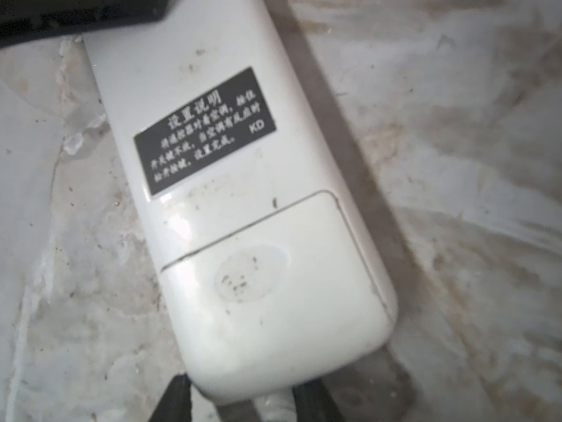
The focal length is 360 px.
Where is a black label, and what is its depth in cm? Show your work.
Location: (226, 118)
Endpoints: (141, 163), (263, 98)
Span in the image = √((263 - 141)² + (163 - 98)²) = 138 px
True span ≈ 3.6 cm
Depth = focal length × true span / span in the image = 360 × 3.6 / 138 = 9.4 cm
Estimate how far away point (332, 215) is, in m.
0.08
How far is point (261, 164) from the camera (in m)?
0.09
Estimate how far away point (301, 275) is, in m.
0.08
